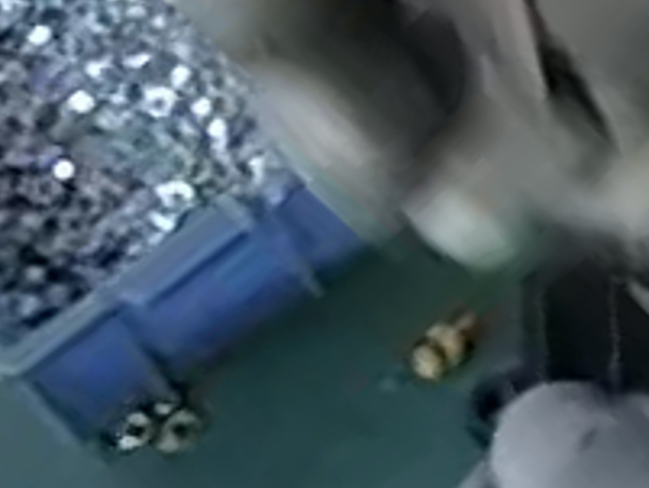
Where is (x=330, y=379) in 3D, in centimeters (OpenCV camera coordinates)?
(0.2, 3.1, 43.6)

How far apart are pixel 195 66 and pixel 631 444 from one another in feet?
0.614

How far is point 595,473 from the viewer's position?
31.0 centimetres

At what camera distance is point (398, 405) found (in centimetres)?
42.8

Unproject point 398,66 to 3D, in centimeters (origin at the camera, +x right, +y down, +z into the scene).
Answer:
(0.9, -2.1, 21.9)

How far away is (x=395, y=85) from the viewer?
0.219 metres

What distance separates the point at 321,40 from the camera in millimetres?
215

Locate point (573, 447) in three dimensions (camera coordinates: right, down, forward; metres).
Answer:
(0.042, 0.035, 0.319)

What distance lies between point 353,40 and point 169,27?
261mm

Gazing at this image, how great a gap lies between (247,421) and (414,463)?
0.042 meters

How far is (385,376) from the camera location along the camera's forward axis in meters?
0.433

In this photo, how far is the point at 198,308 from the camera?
1.356ft

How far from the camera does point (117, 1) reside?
0.480m

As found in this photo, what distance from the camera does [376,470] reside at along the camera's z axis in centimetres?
42.1

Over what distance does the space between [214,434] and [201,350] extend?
19 millimetres

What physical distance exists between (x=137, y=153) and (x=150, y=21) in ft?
0.122

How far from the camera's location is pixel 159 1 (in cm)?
47.7
